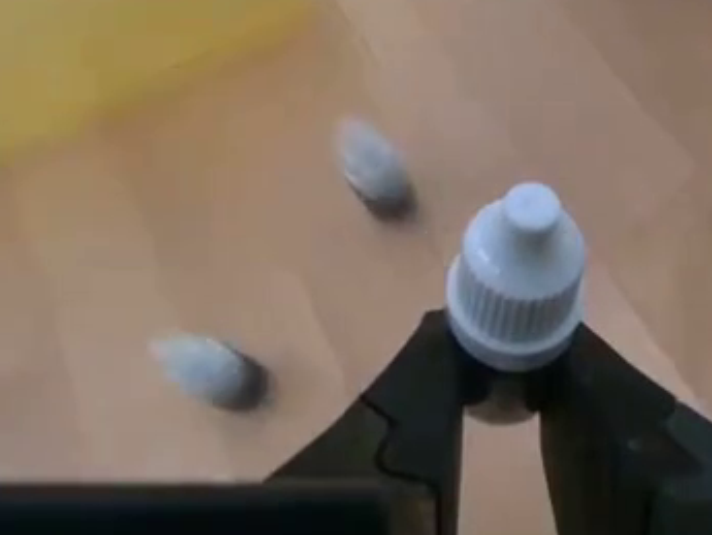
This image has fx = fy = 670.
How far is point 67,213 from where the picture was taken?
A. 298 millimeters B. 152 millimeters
A. 298 millimeters

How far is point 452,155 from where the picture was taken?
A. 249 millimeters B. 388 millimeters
A. 249 millimeters

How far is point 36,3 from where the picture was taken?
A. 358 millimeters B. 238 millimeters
A. 358 millimeters

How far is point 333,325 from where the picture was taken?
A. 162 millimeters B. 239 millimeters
B. 239 millimeters

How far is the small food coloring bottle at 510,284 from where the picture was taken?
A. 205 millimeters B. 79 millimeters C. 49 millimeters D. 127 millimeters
B. 79 millimeters

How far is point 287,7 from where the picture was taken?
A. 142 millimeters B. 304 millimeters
B. 304 millimeters

